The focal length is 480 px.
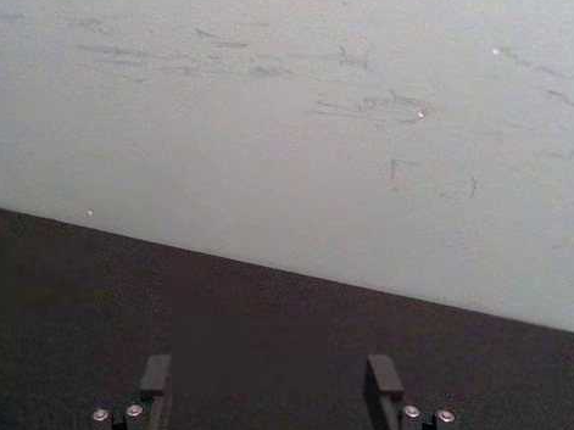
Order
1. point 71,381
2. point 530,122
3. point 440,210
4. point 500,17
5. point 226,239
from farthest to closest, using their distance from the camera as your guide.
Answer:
point 226,239
point 440,210
point 530,122
point 500,17
point 71,381

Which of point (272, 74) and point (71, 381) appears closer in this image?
point (71, 381)

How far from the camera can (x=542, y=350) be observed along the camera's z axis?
1.271ft

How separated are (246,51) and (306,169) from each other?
102mm

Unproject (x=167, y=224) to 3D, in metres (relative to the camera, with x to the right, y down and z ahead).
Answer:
(-0.107, 0.009, 0.424)

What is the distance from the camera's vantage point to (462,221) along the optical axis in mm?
395

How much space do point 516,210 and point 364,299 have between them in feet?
0.446

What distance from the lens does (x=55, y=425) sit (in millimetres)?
249

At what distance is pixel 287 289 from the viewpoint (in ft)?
1.293

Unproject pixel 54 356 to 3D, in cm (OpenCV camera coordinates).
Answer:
(-14.6, 8.9, 28.9)

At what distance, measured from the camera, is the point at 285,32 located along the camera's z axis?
1.143ft

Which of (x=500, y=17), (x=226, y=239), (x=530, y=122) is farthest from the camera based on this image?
(x=226, y=239)

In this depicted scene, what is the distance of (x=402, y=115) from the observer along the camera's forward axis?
36.5 cm

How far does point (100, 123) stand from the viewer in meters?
0.391

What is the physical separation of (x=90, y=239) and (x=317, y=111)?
221 mm

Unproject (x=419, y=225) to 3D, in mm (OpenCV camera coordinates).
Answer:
(108, 9, 401)

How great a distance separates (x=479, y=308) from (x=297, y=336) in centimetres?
17.8

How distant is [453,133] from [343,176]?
0.287ft

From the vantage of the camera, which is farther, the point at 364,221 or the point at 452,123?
the point at 364,221

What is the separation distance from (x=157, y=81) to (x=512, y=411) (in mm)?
348

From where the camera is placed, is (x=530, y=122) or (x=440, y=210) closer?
(x=530, y=122)

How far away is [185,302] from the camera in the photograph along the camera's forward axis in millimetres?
358

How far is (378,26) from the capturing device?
1.120 ft
